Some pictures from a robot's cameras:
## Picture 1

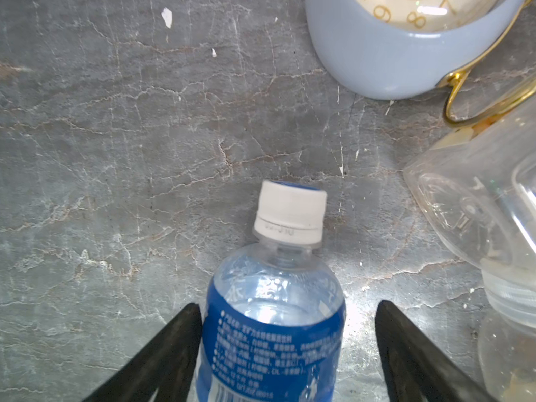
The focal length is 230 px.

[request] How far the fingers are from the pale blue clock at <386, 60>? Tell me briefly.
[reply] Around 106 mm to the pale blue clock at <386, 60>.
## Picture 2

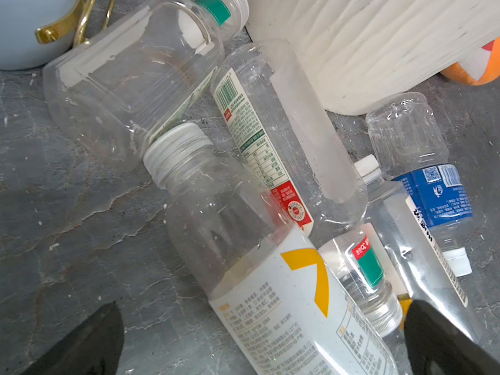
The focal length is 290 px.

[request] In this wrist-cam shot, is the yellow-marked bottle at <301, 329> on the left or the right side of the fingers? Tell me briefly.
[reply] Pretty sure it's right.
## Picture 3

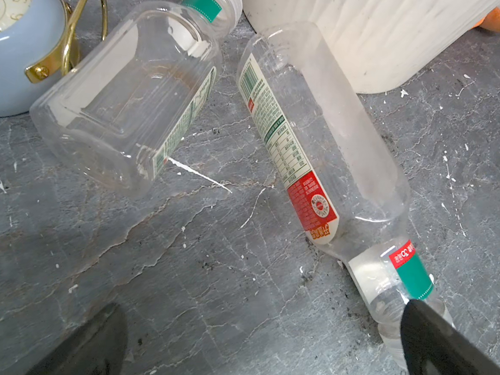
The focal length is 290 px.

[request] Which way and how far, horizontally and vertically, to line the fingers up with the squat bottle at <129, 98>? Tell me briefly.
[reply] Correction is 68 mm to the left and 45 mm up.
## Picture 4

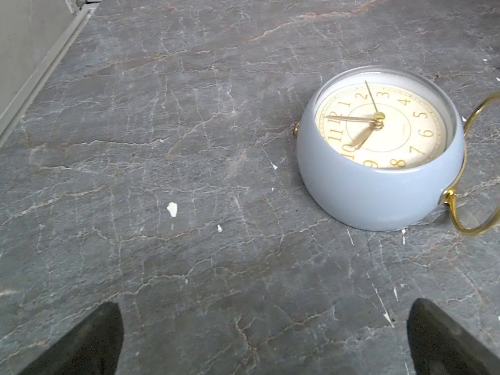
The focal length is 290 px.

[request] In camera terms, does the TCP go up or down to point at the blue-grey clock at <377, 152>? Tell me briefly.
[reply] The gripper should go up.
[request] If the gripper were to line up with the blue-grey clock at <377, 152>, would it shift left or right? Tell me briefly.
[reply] Right, as far as I can tell.
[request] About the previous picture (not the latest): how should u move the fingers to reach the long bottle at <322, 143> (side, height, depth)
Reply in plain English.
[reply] 35 mm to the right, 17 mm up and 94 mm forward to reach the long bottle at <322, 143>.
